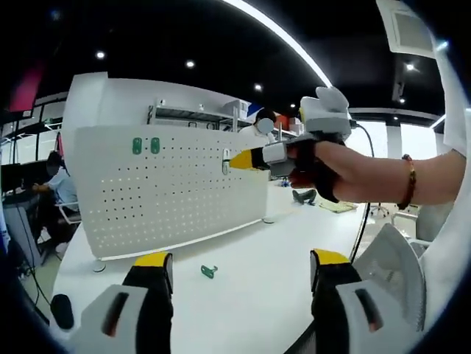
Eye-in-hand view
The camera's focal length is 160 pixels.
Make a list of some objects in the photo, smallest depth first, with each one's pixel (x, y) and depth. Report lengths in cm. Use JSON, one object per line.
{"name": "green plastic hook", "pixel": [208, 272], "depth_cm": 32.1}
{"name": "green plastic hook", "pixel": [137, 142], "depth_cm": 33.5}
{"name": "white pegboard", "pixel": [146, 188], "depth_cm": 37.0}

